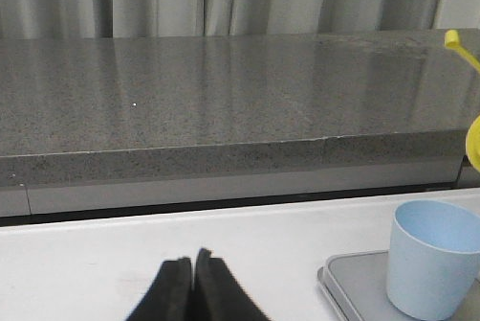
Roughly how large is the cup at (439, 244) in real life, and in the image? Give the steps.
Real size ≈ 10.0 cm
Opposite edges: (421, 319), (450, 204)
Size in the image = √((450 - 421)² + (319 - 204)²) = 119 px
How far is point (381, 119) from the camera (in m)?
0.648
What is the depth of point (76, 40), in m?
1.059
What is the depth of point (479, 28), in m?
1.216
